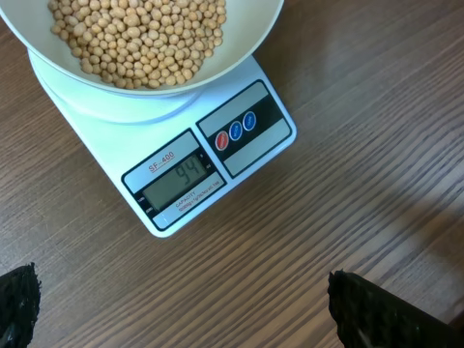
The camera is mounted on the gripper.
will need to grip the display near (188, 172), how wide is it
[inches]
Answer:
0.8in
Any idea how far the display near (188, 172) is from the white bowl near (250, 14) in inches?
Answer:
4.8in
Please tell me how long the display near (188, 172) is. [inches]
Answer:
2.0in
